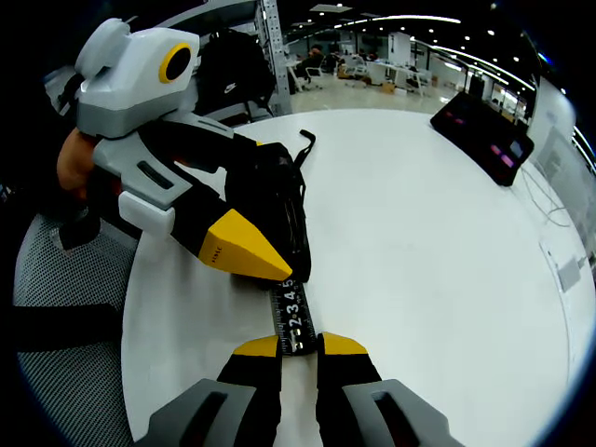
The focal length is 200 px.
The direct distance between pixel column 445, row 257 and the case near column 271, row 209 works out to 6.3 inches.
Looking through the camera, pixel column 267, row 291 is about 6.1 inches away.
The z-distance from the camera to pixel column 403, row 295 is 5.3 inches.
